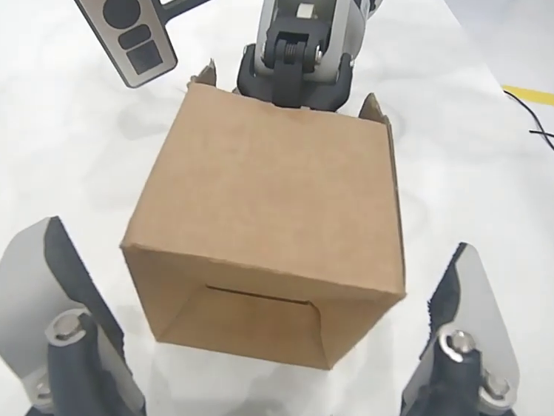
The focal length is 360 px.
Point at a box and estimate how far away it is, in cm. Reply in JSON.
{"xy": [263, 243], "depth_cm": 9.8}
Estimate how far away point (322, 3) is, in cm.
15.4
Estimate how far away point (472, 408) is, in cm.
7.1
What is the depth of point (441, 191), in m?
0.245
